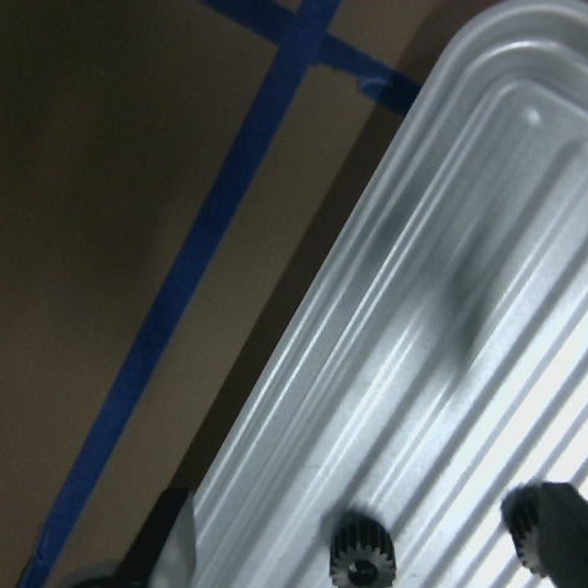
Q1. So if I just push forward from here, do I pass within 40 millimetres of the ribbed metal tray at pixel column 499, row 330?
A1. No.

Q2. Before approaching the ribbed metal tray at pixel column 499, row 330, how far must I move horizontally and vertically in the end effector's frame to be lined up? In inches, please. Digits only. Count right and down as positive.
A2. 1.7, -1.7

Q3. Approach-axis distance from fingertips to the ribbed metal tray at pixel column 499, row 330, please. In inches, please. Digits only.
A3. 0.9

